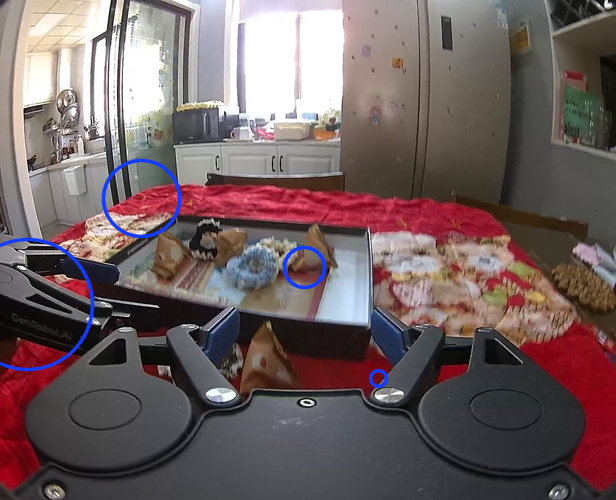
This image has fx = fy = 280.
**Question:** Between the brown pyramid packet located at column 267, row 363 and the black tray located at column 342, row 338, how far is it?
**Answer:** about 6.4cm

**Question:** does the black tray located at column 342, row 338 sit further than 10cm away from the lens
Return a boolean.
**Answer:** true

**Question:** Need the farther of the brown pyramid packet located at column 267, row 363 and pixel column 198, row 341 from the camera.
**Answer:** the brown pyramid packet located at column 267, row 363

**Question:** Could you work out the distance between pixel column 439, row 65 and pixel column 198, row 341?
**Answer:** about 154.7cm

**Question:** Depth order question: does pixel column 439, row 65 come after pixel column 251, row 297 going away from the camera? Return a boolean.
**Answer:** true

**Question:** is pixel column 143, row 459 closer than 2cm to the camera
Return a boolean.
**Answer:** false

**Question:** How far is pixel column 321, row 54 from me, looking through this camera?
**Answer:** about 192.9cm

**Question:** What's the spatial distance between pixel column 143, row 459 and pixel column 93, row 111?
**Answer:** about 412.3cm

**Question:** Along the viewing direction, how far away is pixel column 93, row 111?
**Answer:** about 264.0cm

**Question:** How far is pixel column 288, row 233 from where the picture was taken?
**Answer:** about 42.6cm

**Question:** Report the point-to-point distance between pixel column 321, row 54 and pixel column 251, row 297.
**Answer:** about 225.5cm

